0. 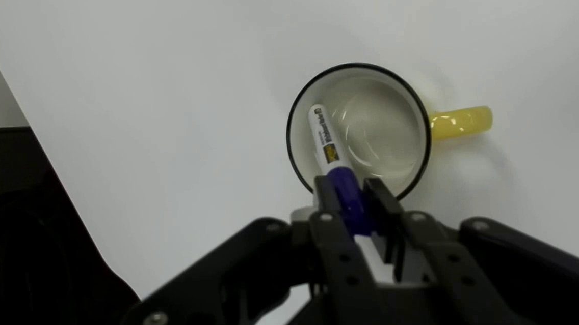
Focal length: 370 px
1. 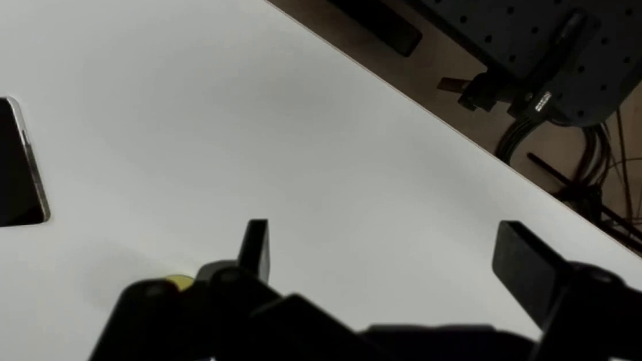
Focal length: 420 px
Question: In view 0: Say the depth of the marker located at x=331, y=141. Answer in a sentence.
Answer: The camera sees the marker located at x=331, y=141 at a depth of 8.0 in.

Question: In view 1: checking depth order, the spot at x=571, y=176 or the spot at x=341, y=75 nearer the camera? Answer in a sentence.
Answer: Weighing the spot at x=571, y=176 against the spot at x=341, y=75 for camera distance, the nearer is the spot at x=341, y=75.

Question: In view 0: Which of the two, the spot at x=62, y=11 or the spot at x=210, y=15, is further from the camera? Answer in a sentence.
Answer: Of the spot at x=62, y=11 and the spot at x=210, y=15, the one farther from the camera is the spot at x=62, y=11.

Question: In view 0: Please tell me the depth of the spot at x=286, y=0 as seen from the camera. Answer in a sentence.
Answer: Looking through the camera, the spot at x=286, y=0 is about 13.6 in away.

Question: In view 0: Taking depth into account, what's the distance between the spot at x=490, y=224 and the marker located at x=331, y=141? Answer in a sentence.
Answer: The 3D distance between the spot at x=490, y=224 and the marker located at x=331, y=141 comes to 3.8 in.

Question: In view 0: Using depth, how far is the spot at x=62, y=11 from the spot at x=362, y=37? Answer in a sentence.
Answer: A string stretched from the spot at x=62, y=11 to the spot at x=362, y=37 would measure 16.8 in.

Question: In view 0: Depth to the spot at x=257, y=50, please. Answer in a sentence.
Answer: The z-distance from the camera to the spot at x=257, y=50 is 14.4 in.

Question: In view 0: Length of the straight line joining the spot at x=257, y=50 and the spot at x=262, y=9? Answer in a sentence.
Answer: As the crow flies, the spot at x=257, y=50 to the spot at x=262, y=9 is 1.5 in.

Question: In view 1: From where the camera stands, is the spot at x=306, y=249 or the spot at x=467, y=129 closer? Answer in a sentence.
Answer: Between the spot at x=467, y=129 and the spot at x=306, y=249, the nearer to the camera turns out to be the spot at x=306, y=249.

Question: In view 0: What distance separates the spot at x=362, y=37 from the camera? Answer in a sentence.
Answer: Along the camera's viewing axis, the spot at x=362, y=37 is 12.4 in out.

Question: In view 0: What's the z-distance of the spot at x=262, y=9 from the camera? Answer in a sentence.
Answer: The camera's distance to the spot at x=262, y=9 comes out to 14.1 in.

